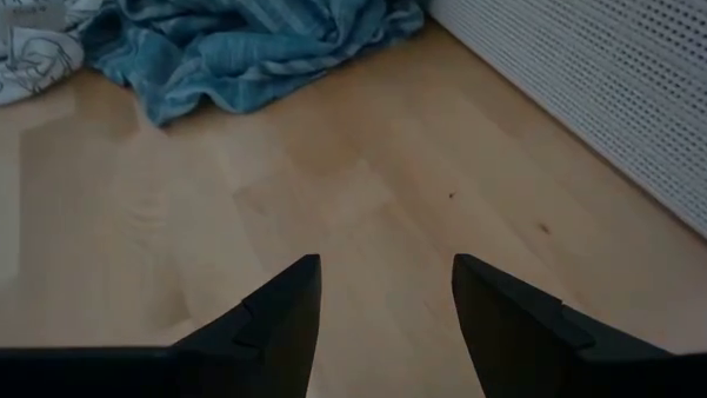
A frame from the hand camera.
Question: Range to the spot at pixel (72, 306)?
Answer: 20.6 centimeters.

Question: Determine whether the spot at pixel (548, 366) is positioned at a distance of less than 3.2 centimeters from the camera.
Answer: No.

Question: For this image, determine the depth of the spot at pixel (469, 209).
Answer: 22.0 centimeters.

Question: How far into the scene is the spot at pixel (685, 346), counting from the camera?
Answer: 16.9 centimeters.

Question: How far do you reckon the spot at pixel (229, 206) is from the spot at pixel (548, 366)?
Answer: 20.5 centimeters.

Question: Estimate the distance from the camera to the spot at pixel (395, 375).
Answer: 17.3 centimeters.

